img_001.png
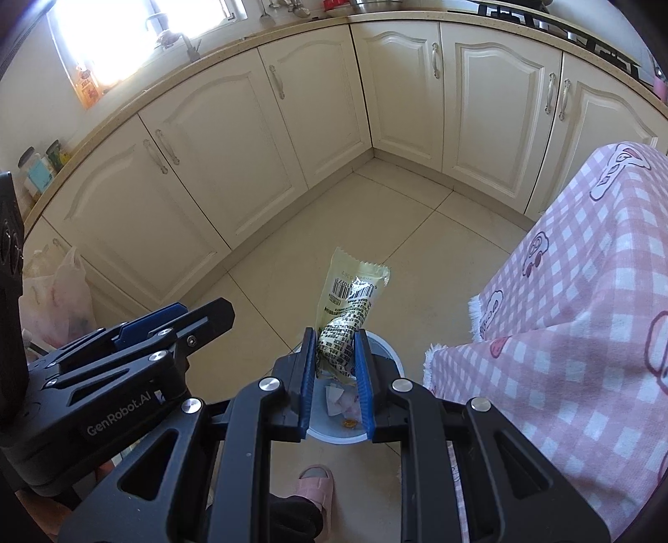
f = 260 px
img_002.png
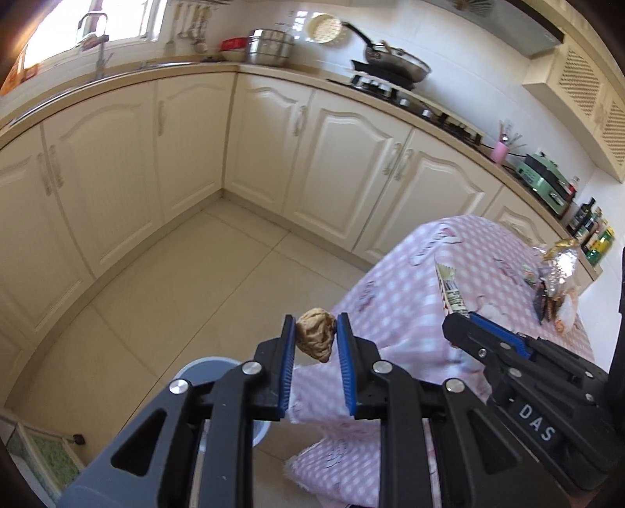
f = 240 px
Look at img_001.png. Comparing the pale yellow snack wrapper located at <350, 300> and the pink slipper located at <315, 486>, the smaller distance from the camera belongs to the pale yellow snack wrapper.
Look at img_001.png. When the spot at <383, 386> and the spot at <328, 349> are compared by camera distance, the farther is the spot at <328, 349>.
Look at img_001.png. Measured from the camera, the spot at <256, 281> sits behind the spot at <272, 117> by 21.5 cm.
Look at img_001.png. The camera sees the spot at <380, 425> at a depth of 6.1 cm.
